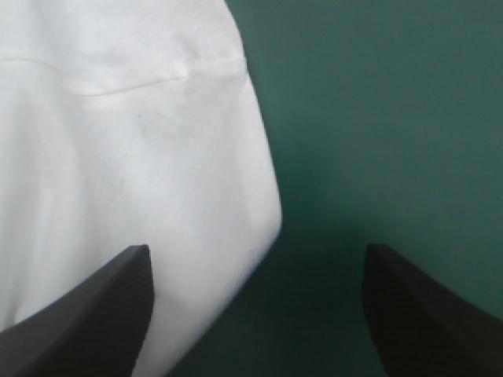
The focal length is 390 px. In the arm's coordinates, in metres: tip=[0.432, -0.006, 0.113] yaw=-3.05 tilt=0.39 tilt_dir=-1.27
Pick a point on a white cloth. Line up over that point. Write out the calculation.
White cloth: at (134, 143)
Where the gripper would land: (259, 255)
Offset right in the image ≈ -0.049 m
Offset up in the image ≈ 0.043 m
Image right, in the arm's axes = (cos(yaw), sin(yaw)) = (cos(-3.05), sin(-3.05)) = (-0.996, -0.091)
Image up, in the arm's axes = (-sin(yaw), cos(yaw)) = (0.091, -0.996)
Move = offset right × image right + offset up × image up = -0.049 × (-0.996, -0.091) + 0.043 × (0.091, -0.996) = (0.053, -0.038) m
Goal = tip + move = (0.432, -0.006) + (0.053, -0.038) = (0.485, -0.044) m
Distance to move = √(0.053² + (-0.038)²) = 0.065 m
Lined up before moving (within 0.02 m)? 0.065 ≥ 0.02, so no
